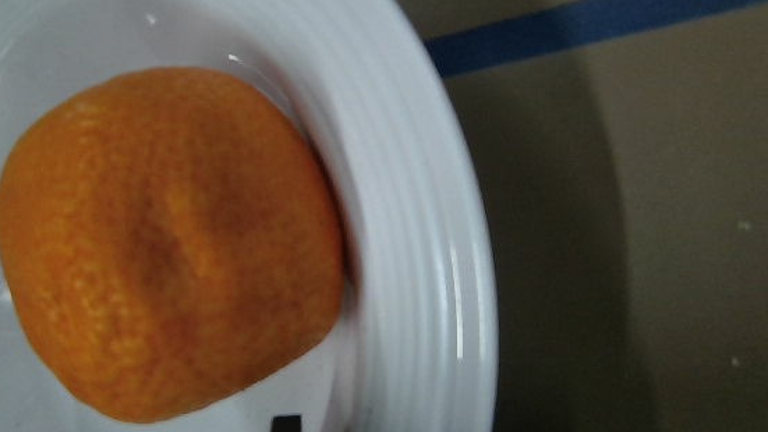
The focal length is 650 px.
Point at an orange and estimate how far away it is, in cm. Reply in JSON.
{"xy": [169, 225], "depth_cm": 12.1}
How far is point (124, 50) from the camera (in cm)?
17.7
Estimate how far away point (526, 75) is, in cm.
14.1
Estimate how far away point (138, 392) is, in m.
0.121
